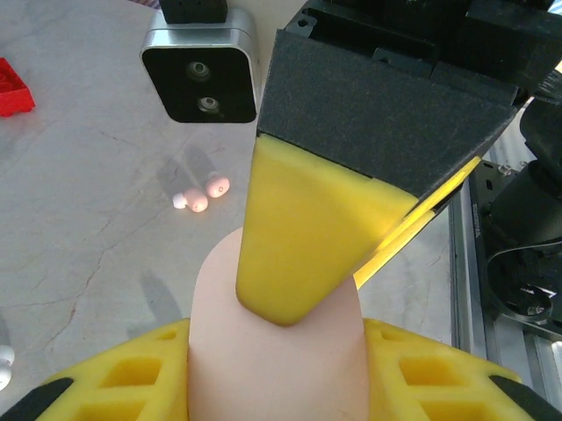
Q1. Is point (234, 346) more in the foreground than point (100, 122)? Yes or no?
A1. Yes.

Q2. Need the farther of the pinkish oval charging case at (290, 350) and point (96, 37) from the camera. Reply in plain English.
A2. Point (96, 37), by depth.

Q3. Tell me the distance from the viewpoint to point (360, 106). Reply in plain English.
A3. Around 2.7 inches.

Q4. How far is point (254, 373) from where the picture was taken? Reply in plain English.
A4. The depth is 2.8 inches.

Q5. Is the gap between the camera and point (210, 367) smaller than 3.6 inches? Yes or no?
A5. Yes.

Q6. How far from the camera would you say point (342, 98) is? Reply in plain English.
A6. It's about 2.7 inches away.

